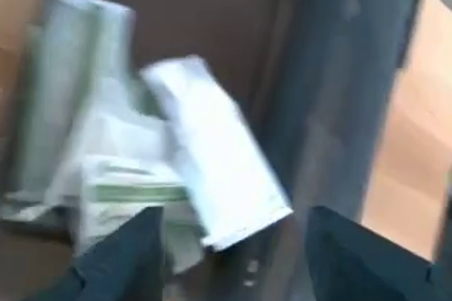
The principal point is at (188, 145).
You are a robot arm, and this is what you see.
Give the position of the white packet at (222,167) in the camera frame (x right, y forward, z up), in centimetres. 1.1, 20.4, -1.0
